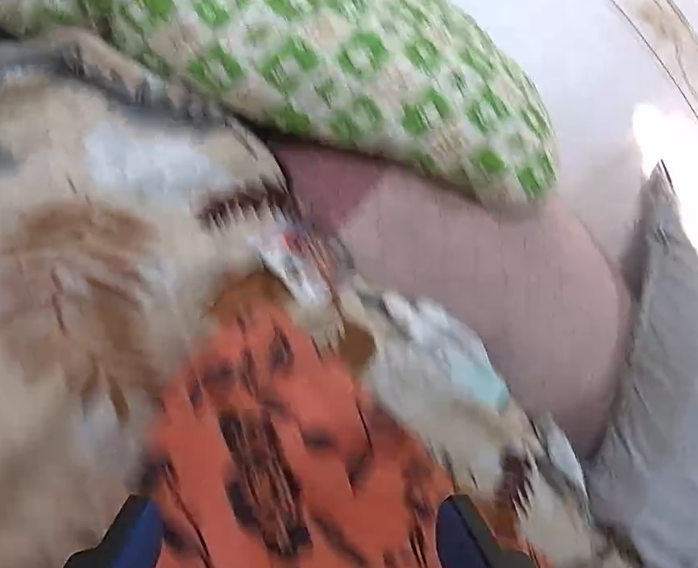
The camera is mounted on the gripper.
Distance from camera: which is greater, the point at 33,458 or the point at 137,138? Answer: the point at 137,138
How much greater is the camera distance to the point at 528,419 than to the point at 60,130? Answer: 9.7 inches
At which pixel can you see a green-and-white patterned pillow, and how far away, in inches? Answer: 232,21, 13.5 inches
